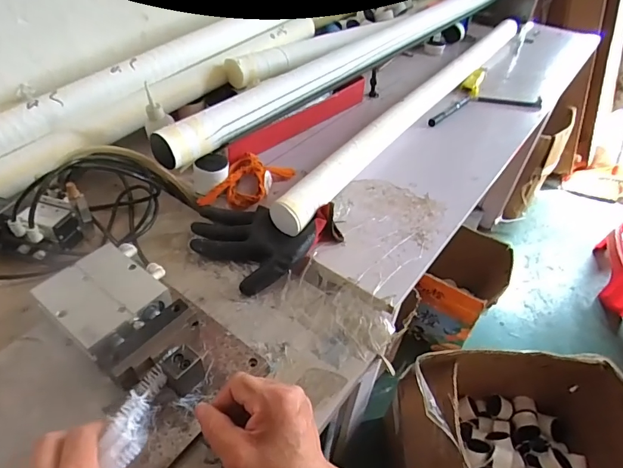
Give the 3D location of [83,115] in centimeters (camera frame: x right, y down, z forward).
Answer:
(-33.3, -17.3, 60.9)

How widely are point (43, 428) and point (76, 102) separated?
0.440 meters

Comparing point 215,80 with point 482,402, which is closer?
point 215,80

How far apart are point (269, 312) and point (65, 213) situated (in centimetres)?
29.1

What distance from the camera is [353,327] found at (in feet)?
1.588

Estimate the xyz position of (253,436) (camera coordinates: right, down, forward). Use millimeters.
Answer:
(-47, 162, 336)

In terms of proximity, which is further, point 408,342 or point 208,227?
point 408,342

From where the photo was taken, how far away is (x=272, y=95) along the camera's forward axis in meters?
0.612

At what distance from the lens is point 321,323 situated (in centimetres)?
48.8

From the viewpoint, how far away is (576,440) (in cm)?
98.4

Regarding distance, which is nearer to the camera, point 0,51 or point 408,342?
point 0,51

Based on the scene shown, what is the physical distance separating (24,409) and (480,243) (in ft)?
3.956

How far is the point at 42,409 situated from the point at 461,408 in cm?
94.4

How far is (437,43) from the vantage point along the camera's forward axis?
1.087 meters

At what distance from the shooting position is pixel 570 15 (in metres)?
1.646

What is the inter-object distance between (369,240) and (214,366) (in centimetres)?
26.1

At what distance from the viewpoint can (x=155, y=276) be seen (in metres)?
0.490

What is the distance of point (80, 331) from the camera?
0.414m

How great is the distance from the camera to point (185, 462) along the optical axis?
0.380 m

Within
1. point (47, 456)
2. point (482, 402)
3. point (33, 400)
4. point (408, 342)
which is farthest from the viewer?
point (408, 342)

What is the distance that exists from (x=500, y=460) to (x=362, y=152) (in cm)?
73.3

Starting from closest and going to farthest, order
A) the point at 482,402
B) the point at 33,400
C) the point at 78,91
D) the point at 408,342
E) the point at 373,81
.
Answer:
the point at 33,400 < the point at 78,91 < the point at 373,81 < the point at 482,402 < the point at 408,342

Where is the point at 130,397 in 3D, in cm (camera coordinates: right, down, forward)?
(-16.1, 14.6, 37.1)
